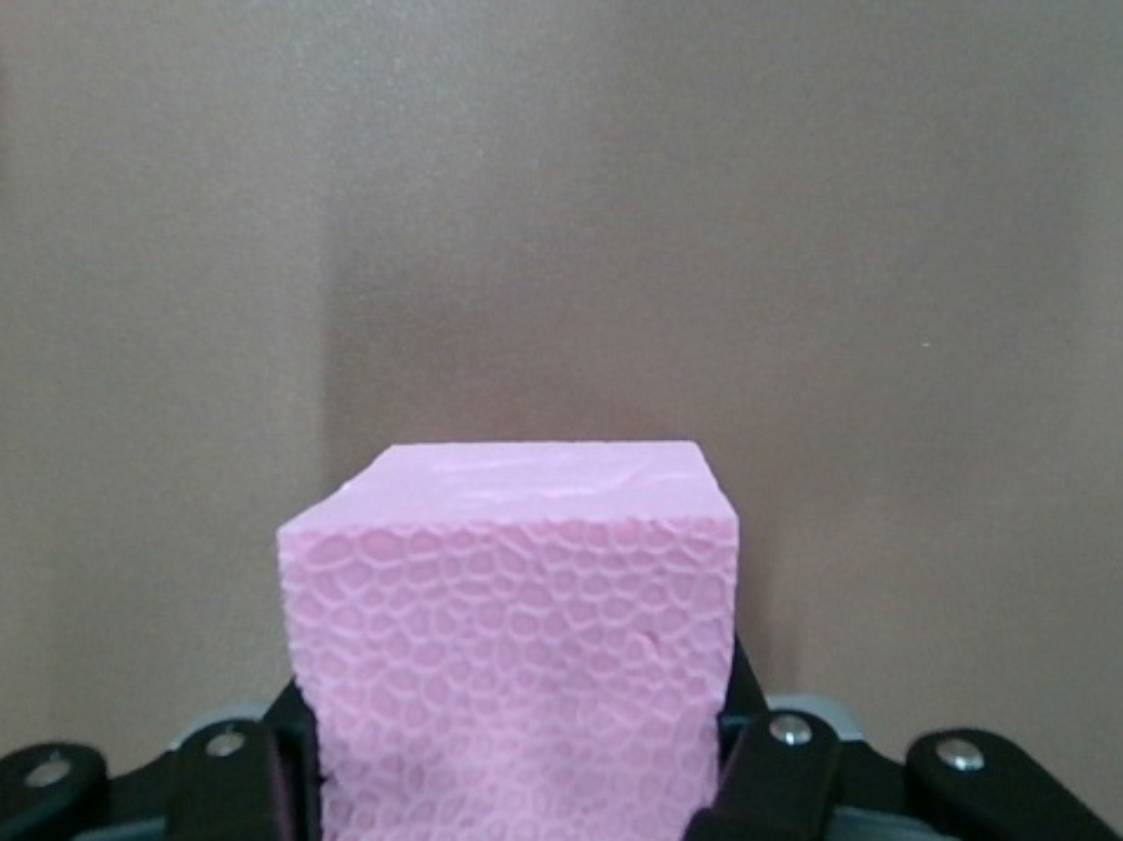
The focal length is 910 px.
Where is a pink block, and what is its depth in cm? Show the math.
Pixel: (512, 608)
Edges: (293, 658), (731, 658)
Size in the image = 731 - 293 = 438 px
Actual size ~ 5.7 cm
Distance = focal length * actual size / size in the image = 910 * 5.7 / 438 = 11.8 cm
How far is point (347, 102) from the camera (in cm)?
18.0
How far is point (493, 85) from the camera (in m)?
0.180
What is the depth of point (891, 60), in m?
0.180
